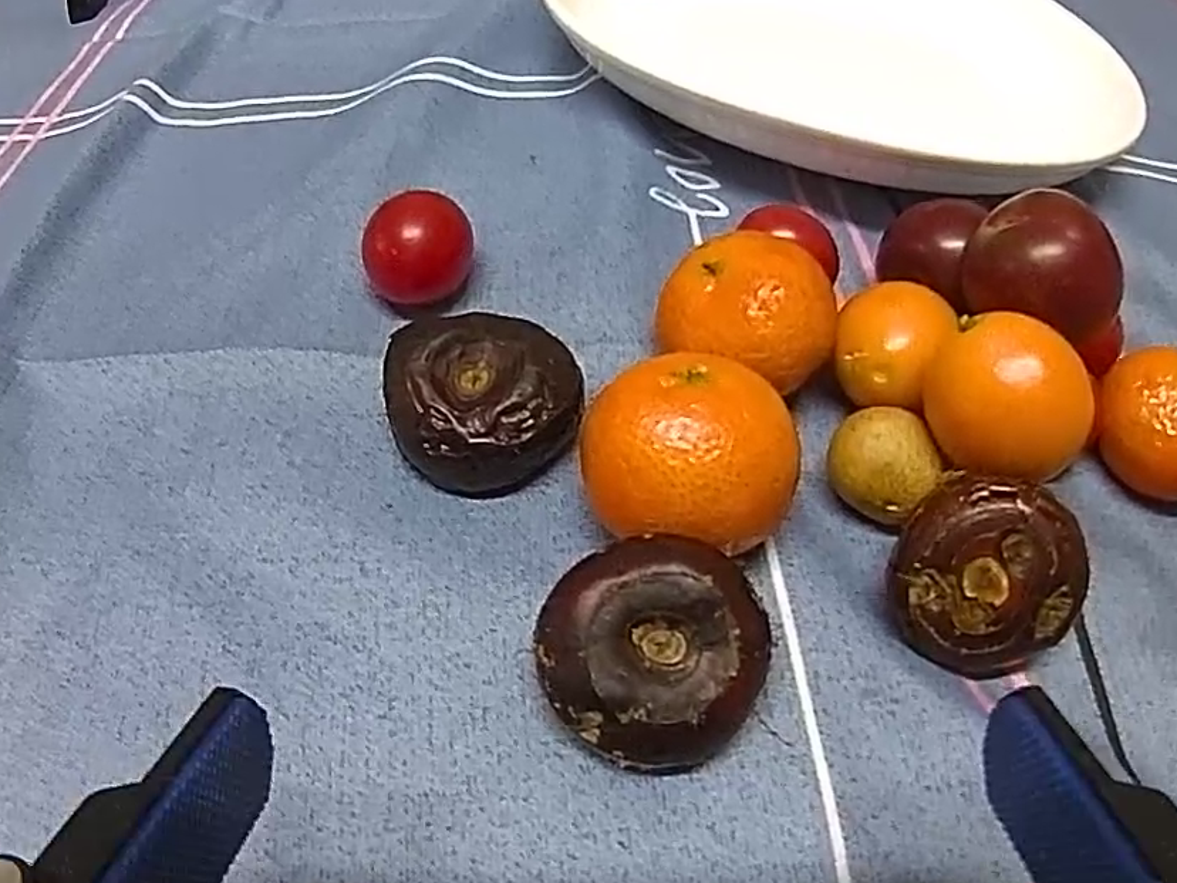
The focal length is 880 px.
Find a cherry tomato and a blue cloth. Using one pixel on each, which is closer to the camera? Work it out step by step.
Cherry tomato: pixel (421, 235), depth ≈ 22.0 cm
Blue cloth: pixel (10, 447), depth ≈ 18.9 cm
Compare the depths: 18.9 < 22.0
Answer: blue cloth
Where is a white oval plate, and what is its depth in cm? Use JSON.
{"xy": [847, 49], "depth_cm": 34.5}
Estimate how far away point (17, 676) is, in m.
0.15
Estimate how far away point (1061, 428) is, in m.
0.17
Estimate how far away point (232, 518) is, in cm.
18.5
